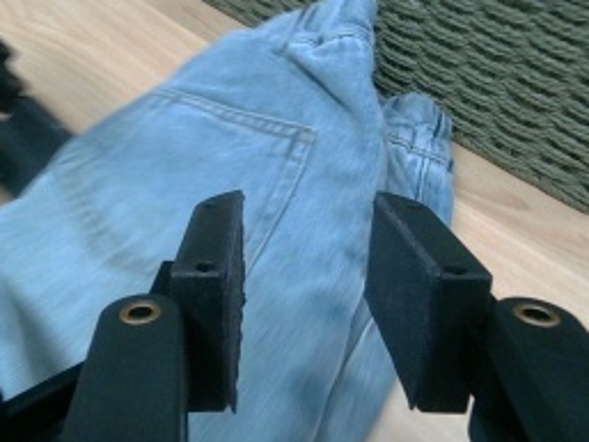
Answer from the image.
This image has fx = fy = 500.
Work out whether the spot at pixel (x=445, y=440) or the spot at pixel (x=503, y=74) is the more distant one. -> the spot at pixel (x=503, y=74)
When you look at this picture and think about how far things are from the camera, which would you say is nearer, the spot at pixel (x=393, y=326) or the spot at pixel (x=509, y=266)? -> the spot at pixel (x=393, y=326)
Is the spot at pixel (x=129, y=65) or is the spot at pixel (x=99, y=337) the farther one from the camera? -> the spot at pixel (x=129, y=65)
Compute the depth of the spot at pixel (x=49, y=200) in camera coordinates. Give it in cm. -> 21.6 centimetres
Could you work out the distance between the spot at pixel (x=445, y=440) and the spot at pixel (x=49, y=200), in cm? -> 19.4 centimetres
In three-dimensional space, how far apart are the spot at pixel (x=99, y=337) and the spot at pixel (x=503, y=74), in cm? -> 26.3 centimetres
